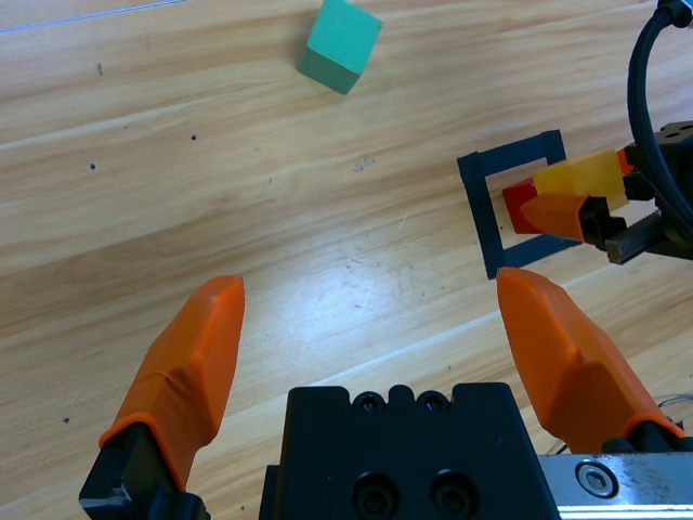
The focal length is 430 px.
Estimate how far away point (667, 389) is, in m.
0.41
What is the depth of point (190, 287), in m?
0.29
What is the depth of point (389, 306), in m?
0.33
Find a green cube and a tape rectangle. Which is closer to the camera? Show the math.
Green cube: pixel (340, 44), depth ≈ 27.2 cm
Tape rectangle: pixel (481, 216), depth ≈ 34.8 cm
Depths: 27.2 < 34.8
Closer to the camera: green cube
